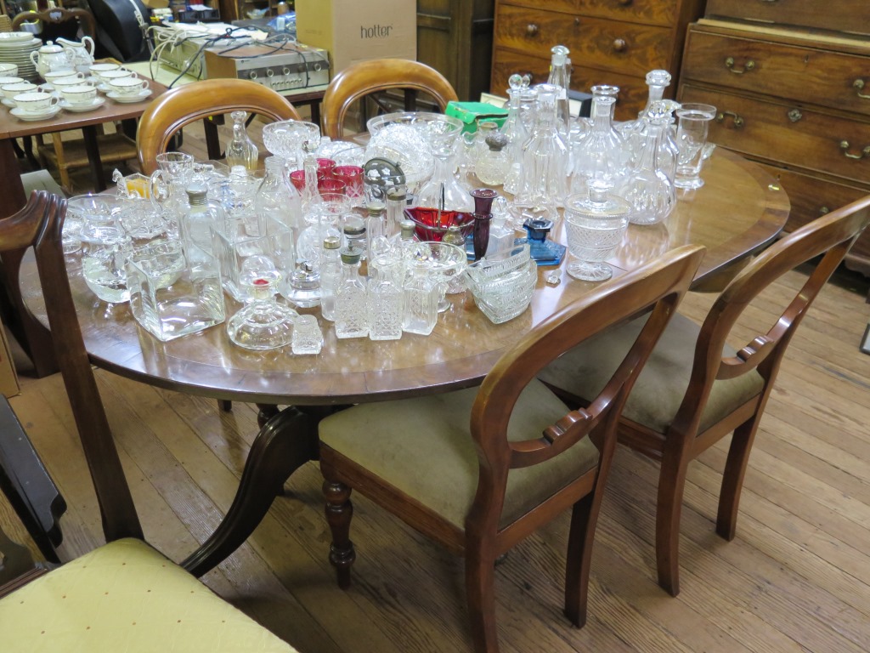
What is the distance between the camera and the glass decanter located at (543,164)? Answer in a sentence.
From the viewpoint of this photo, the glass decanter located at (543,164) is 2.19 meters away.
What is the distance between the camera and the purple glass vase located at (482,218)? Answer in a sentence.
From the viewpoint of this photo, the purple glass vase located at (482,218) is 1.94 meters away.
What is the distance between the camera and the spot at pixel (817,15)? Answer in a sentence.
From the viewpoint of this photo, the spot at pixel (817,15) is 3.15 meters away.
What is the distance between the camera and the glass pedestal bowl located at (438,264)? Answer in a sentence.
From the viewpoint of this photo, the glass pedestal bowl located at (438,264) is 1.86 meters away.
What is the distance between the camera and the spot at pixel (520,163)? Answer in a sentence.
From the viewpoint of this photo, the spot at pixel (520,163) is 2.25 meters away.
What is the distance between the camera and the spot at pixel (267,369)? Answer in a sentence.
From the viewpoint of this photo, the spot at pixel (267,369) is 1.71 meters away.
